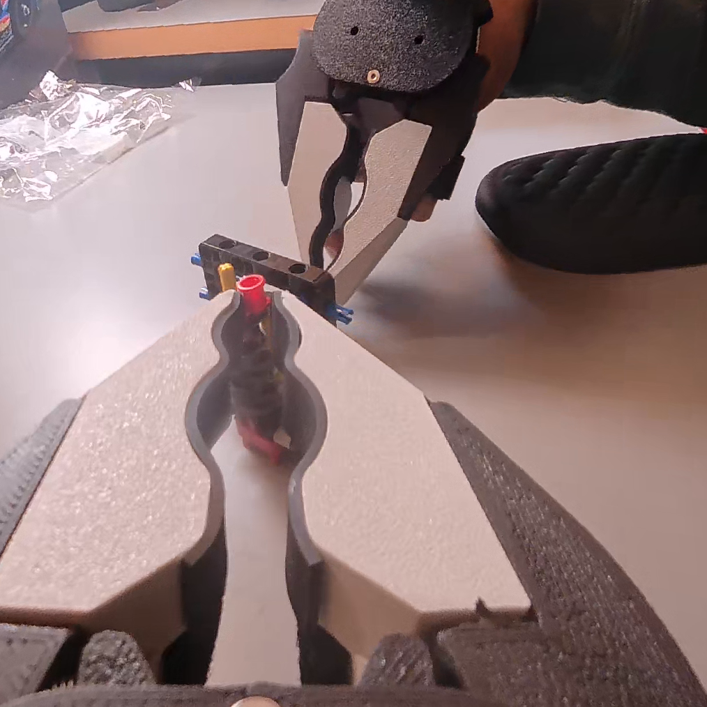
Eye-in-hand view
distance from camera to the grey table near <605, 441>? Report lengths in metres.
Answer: 0.245 metres
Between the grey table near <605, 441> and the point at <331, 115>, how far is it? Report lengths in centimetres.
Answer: 18.5 centimetres
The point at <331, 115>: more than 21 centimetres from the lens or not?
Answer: Yes
